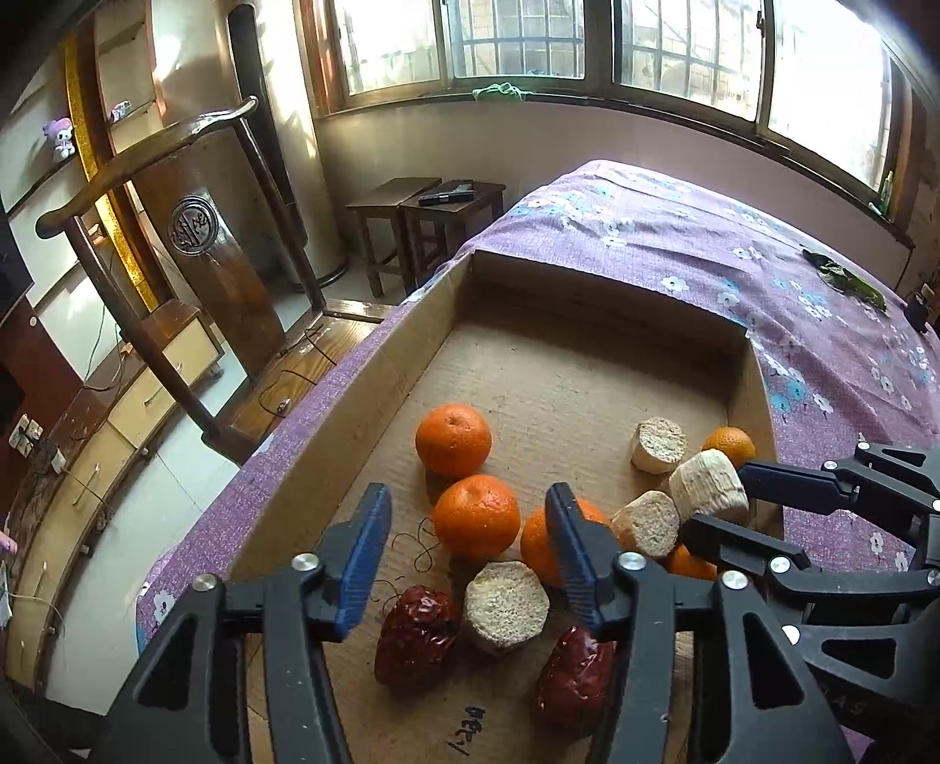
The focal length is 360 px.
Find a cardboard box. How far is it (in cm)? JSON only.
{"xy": [563, 357], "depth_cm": 21.8}
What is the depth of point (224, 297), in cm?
49.8
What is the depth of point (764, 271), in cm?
31.1
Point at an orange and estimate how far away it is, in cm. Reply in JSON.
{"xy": [474, 515], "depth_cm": 12.9}
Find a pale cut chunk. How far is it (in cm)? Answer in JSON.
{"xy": [657, 446], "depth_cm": 15.7}
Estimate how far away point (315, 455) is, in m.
0.142
